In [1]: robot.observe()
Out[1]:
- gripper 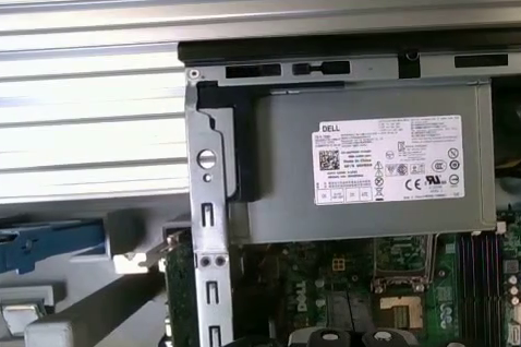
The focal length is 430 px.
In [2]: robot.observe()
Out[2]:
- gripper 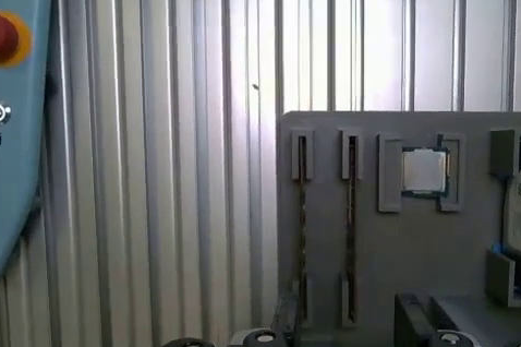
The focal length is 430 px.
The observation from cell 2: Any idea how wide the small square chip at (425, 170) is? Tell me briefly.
roughly 3.2 centimeters
